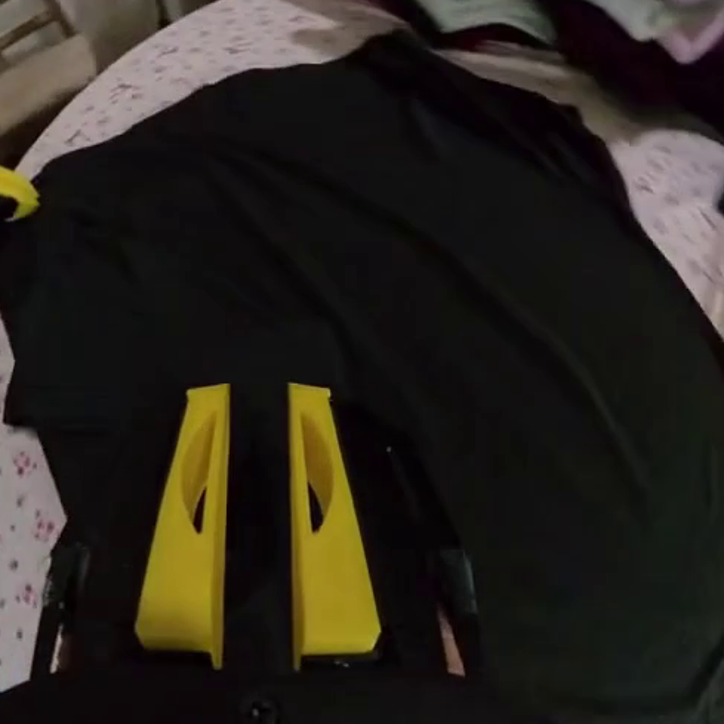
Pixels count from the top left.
1. Give me the range from the camera to the spot at pixel (43, 91). A rough figure will do. Write numbers in words.
Seven hundred fifty-one millimetres
2. Would the spot at pixel (150, 85) be farther from the viewpoint than the spot at pixel (548, 530)?
Yes
3. What distance is the spot at pixel (464, 336) from the camera at? A rough figure will do. Write numbers in words.
Two hundred thirty-five millimetres
4. Length of the straight line joining the spot at pixel (544, 699) and the spot at pixel (43, 91)? A rough figure will do. Write numbers in words.
One thousand four hundred eleven millimetres
5. what depth is the spot at pixel (502, 610) at
A rough figure will do. Write numbers in words.
One hundred eighty-three millimetres
6. Camera-to-spot at pixel (587, 264) range? A rough figure will do. Write numbers in words.
Two hundred sixty-seven millimetres
7. Estimate how far the spot at pixel (548, 530) lies from the spot at pixel (502, 610) in the physical scene. A rough figure will do. Write numbers in words.
Forty-six millimetres
